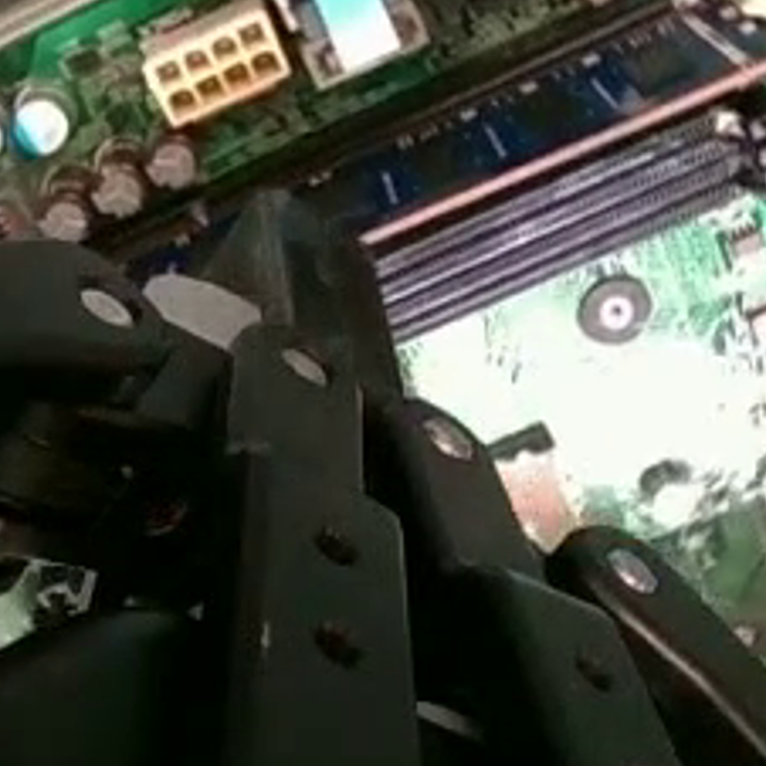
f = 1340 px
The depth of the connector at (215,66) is 18 cm.
